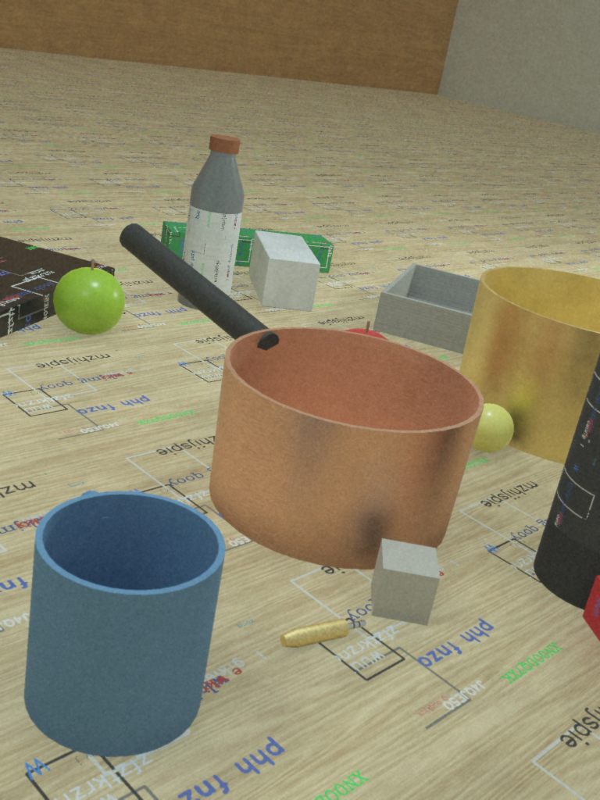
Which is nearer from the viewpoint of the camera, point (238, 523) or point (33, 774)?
point (33, 774)

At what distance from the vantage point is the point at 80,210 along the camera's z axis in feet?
4.17

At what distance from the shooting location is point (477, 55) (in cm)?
463.3

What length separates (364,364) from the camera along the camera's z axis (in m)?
0.69

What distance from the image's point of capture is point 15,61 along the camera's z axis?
2841mm

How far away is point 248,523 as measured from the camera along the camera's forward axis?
0.58 m

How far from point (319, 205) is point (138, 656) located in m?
1.29

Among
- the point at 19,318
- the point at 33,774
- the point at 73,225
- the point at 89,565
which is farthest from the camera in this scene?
the point at 73,225

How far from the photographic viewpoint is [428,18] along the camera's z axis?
14.954 feet

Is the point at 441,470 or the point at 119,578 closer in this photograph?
the point at 119,578

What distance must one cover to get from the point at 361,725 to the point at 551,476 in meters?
0.35

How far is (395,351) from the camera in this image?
676 mm

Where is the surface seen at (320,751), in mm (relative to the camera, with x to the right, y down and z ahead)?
(9, 160, 423)

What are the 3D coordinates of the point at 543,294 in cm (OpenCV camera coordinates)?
(23.7, -10.3, 90.5)

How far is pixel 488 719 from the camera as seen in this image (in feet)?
1.52

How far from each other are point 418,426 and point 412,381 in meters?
0.03

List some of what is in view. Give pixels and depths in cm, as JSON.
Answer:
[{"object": "ball", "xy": [494, 429], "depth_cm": 73.7}, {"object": "bottle", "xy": [215, 216], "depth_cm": 92.9}]

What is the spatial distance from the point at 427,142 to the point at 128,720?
2551 mm
